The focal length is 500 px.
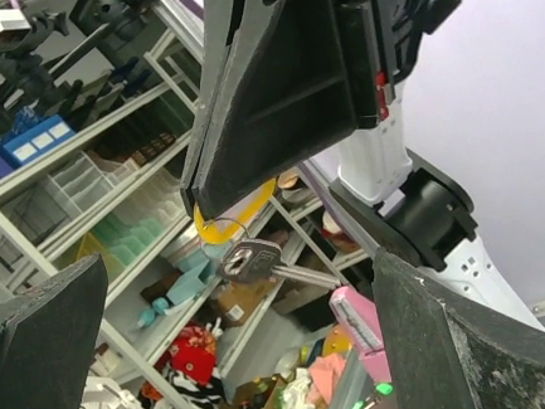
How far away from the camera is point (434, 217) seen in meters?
0.495

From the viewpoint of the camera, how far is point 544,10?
0.642 metres

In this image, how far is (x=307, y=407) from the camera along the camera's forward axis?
208.4 centimetres

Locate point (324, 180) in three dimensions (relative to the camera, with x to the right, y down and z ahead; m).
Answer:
(0.086, -0.040, 0.836)

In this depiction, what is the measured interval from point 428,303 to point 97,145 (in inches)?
102.42

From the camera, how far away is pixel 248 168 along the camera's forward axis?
0.182m

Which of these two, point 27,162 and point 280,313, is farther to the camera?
point 280,313

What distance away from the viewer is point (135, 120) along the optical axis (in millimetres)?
2709

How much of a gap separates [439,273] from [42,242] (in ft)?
6.323

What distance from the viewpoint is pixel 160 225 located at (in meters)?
2.491

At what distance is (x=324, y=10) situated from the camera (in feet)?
0.629

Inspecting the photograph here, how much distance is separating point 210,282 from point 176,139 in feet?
2.887

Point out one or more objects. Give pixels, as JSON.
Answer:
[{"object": "ring", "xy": [230, 227]}, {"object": "keys", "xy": [253, 262]}]

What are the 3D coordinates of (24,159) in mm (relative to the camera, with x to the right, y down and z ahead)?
(-1072, -196, 2094)

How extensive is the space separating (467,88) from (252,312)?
199.6 centimetres

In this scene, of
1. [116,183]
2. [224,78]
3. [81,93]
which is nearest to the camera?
[224,78]

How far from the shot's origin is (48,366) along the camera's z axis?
0.342 ft

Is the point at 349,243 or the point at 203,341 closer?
the point at 203,341
